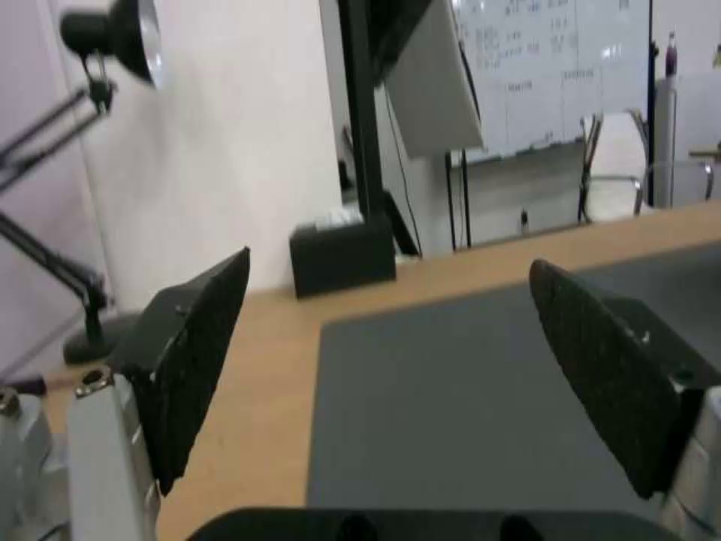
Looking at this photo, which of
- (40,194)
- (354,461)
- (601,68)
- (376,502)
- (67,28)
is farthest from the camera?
(601,68)

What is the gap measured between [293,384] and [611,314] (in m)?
0.386

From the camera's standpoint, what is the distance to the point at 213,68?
2.496 feet

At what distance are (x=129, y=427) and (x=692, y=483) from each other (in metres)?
0.108

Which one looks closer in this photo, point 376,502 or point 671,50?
point 376,502

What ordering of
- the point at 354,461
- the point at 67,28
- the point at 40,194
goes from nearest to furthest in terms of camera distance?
1. the point at 354,461
2. the point at 67,28
3. the point at 40,194

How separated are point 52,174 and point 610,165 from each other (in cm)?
284.2

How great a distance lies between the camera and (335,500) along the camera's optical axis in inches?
10.60

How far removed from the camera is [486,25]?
2.727 m

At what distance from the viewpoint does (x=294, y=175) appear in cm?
80.1

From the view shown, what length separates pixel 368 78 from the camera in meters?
0.883

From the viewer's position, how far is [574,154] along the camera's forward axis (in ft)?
10.232

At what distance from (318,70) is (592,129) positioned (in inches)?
90.24

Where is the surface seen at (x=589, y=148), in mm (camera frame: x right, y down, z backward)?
(1484, -599, -2359)

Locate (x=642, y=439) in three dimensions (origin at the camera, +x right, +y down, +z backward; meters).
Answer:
(0.062, 0.028, -0.079)

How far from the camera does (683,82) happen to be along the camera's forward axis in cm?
281.9

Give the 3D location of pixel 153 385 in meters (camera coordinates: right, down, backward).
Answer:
(-0.042, 0.018, -0.074)

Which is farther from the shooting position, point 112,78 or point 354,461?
point 112,78

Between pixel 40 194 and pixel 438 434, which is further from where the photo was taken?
pixel 40 194

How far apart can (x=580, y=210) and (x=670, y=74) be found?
4.796 feet

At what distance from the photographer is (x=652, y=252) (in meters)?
0.610

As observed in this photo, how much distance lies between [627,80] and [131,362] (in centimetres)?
372.6

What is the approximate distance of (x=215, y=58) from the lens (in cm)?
75.8
